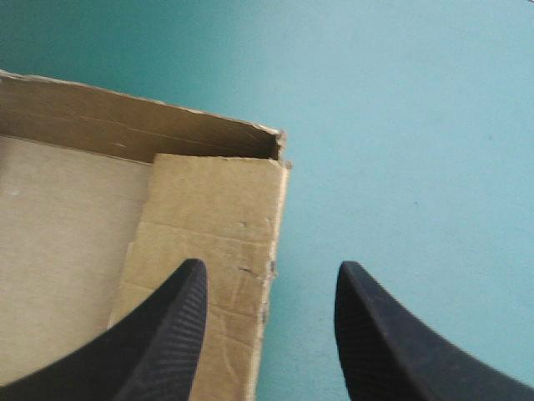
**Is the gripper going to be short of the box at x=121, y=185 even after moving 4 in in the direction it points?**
Yes

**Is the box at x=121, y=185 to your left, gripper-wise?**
Yes

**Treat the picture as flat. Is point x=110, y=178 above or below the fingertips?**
Above

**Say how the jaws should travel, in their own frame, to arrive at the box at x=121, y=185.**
Left: 4.4 in, down: 1.6 in, forward: 7.4 in

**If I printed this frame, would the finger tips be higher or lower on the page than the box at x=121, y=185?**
Lower

